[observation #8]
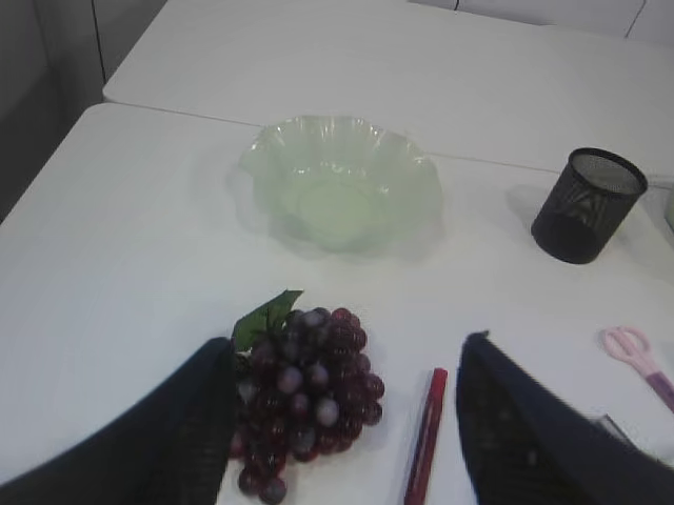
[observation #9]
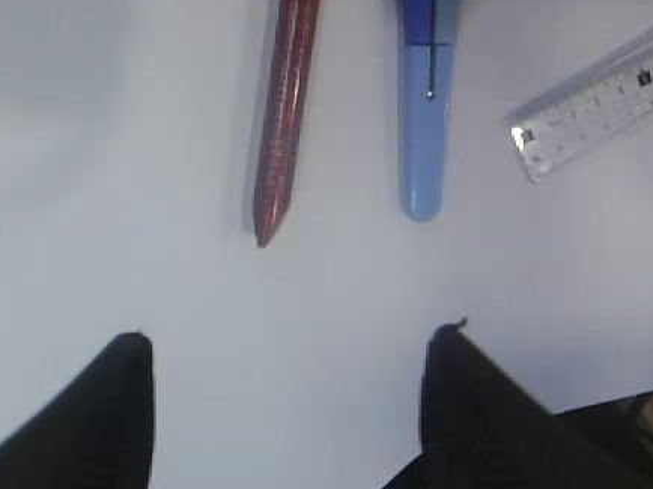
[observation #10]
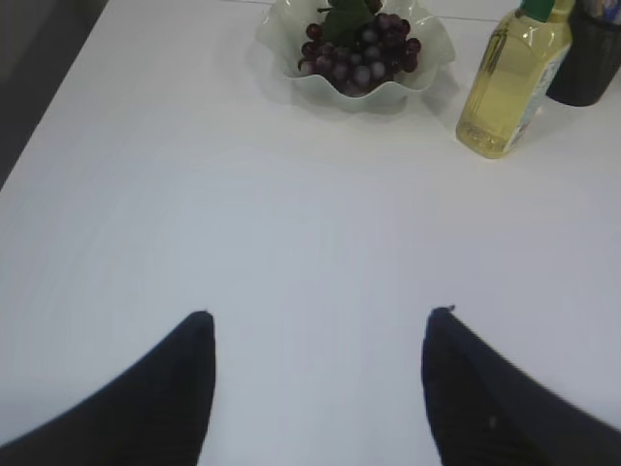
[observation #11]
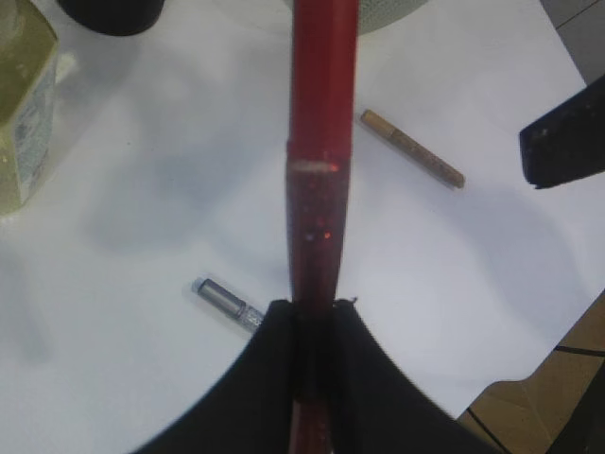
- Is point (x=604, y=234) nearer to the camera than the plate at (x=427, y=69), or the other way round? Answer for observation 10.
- Point (x=604, y=234)
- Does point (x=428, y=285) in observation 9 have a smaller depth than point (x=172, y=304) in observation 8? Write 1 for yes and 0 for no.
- 1
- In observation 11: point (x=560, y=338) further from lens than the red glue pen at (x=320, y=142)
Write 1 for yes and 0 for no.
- 1
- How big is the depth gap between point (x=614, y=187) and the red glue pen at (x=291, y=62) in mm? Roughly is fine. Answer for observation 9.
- 54 mm
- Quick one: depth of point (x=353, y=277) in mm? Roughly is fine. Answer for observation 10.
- 400 mm
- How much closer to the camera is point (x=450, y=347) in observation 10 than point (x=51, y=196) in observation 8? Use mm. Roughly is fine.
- 438 mm
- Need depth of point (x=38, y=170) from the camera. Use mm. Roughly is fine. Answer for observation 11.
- 268 mm
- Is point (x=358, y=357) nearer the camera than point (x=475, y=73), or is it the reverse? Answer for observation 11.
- Point (x=358, y=357)
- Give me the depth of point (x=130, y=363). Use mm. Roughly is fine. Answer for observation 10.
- 347 mm
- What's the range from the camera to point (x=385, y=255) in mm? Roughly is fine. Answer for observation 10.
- 415 mm
